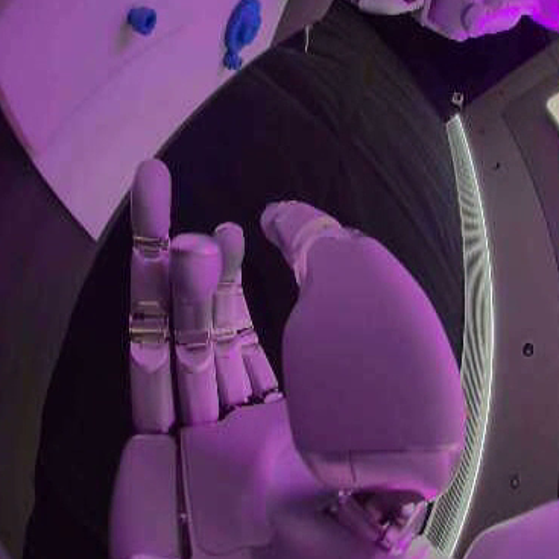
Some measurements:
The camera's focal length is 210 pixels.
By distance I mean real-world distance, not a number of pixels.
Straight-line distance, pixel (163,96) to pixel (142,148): 4.5cm.
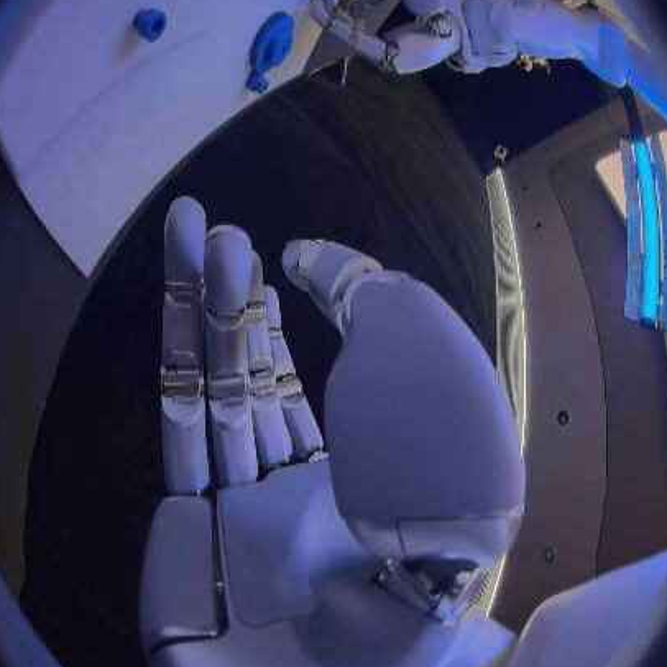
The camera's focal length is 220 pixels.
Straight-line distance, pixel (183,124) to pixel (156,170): 4.1cm.
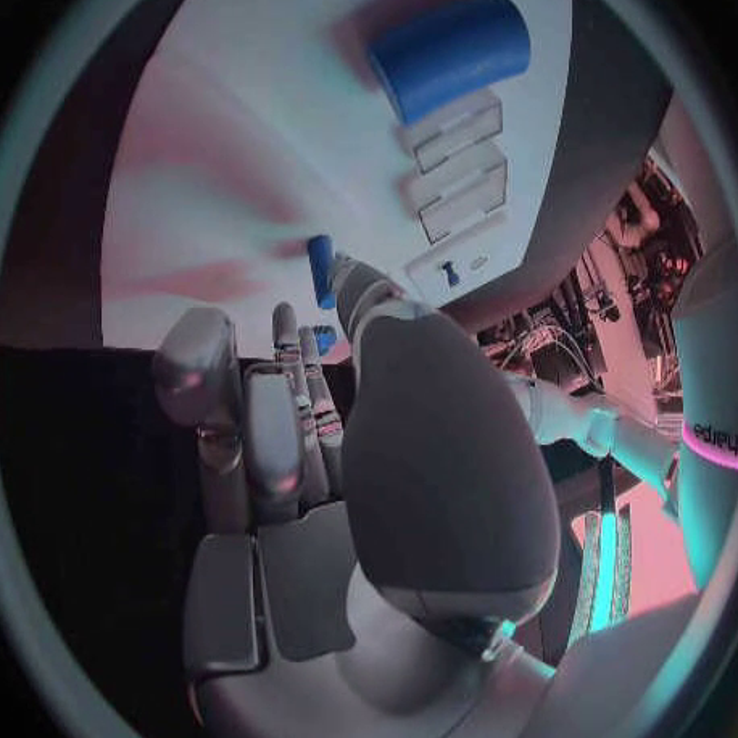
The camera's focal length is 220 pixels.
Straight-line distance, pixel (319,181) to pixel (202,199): 6.4cm.
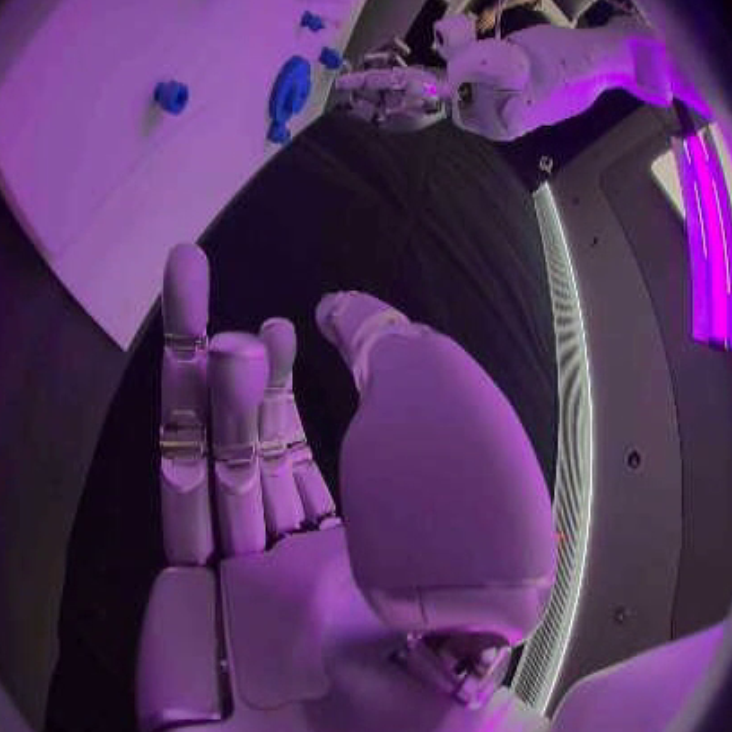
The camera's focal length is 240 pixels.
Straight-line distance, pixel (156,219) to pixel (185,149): 4.3cm.
